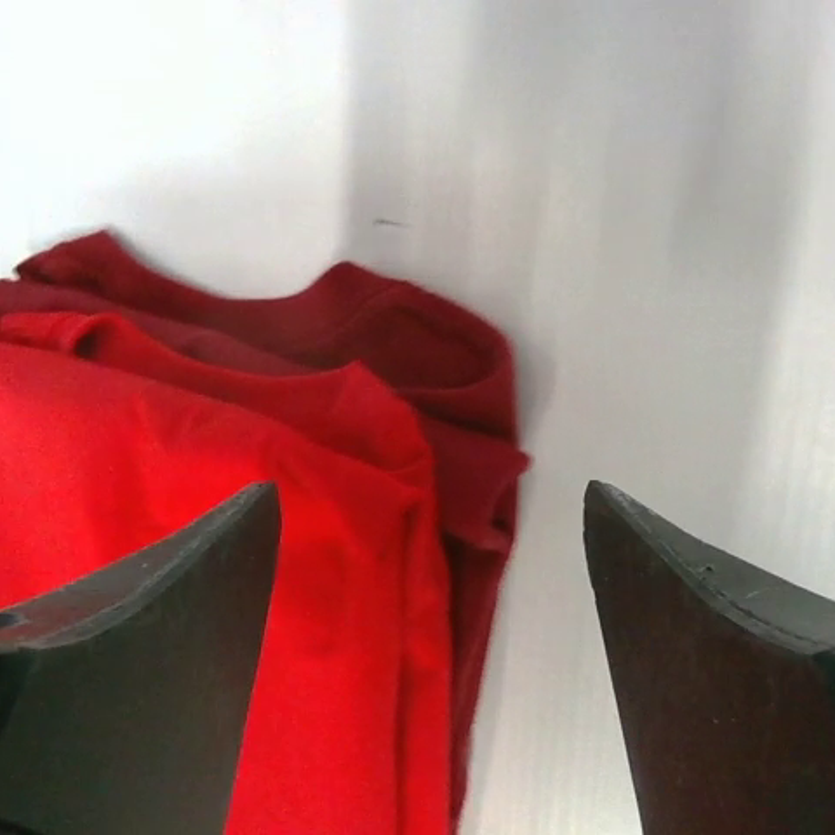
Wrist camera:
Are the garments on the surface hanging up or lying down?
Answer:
They are lying down on the surface.
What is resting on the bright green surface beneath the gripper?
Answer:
The surface is not green but a pale whitish grey, and red fabric is resting on it.
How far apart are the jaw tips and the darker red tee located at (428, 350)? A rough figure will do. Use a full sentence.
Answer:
From the fingertips, the distance to the darker red tee located at (428, 350) comes to 68 mm.
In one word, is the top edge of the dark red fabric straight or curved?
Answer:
Curved
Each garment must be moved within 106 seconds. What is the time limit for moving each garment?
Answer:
The time limit is 106 seconds per garment.
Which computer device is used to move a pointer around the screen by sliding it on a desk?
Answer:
A mouse
